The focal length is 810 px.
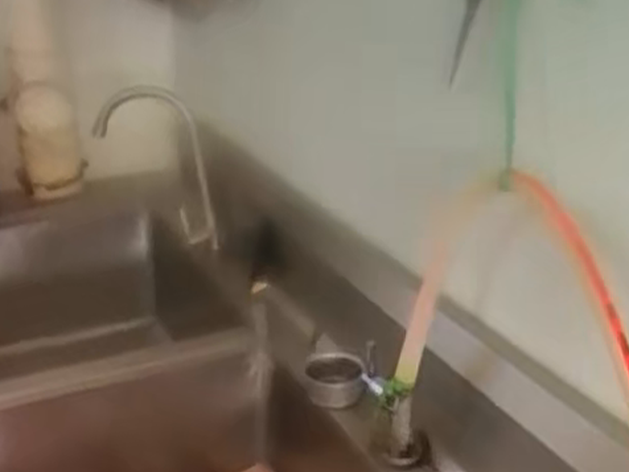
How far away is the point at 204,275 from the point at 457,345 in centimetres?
61.4

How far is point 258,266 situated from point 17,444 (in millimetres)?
444

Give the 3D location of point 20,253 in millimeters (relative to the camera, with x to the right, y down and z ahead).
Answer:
(-564, 33, 1502)

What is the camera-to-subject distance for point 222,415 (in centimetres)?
110.5

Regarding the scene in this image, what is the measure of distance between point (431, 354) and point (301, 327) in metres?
0.323

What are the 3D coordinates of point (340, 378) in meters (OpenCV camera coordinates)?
(0.030, 0.172, 0.981)

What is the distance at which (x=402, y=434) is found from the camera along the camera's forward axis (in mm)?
863

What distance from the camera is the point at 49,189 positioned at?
156.1cm

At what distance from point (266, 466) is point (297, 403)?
0.104 meters

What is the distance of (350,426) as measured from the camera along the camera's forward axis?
94.6cm

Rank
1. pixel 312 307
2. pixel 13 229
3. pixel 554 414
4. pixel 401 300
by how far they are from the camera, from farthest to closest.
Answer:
pixel 13 229
pixel 312 307
pixel 401 300
pixel 554 414

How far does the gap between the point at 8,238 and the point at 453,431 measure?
954 millimetres

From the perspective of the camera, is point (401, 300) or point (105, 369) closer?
point (401, 300)

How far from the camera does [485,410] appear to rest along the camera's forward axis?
2.806 ft

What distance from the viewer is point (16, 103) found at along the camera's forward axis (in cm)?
154.2

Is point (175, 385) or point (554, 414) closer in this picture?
point (554, 414)

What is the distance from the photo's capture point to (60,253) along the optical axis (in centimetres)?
151.8

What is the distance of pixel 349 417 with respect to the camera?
95.3 centimetres

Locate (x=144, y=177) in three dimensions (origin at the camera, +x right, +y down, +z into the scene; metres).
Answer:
(-0.345, -0.118, 1.616)

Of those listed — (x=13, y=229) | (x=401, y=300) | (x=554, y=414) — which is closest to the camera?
(x=554, y=414)

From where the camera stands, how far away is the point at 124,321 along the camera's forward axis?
151.2 centimetres

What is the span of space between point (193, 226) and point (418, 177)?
42.8cm
